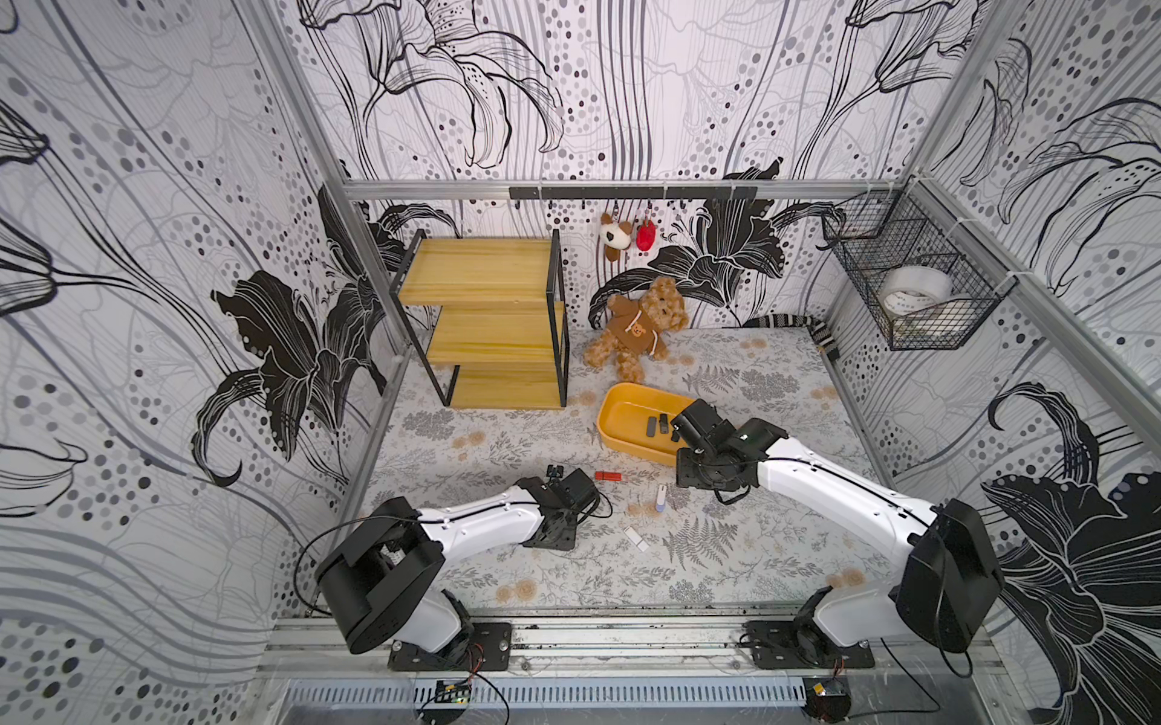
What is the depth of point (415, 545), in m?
0.445
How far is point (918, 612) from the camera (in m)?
0.444
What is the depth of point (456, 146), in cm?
88.4
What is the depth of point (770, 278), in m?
1.147
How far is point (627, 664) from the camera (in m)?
0.744
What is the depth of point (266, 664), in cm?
74.6
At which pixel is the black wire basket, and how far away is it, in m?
(927, 274), 0.726 m
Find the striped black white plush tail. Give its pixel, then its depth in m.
(816, 326), 1.234 m
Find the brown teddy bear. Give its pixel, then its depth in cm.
(639, 328), 112.2 cm
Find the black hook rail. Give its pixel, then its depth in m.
(514, 192), 0.920 m
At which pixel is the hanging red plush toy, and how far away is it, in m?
(646, 233), 0.959 m
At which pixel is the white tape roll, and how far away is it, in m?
(903, 290), 0.794 m
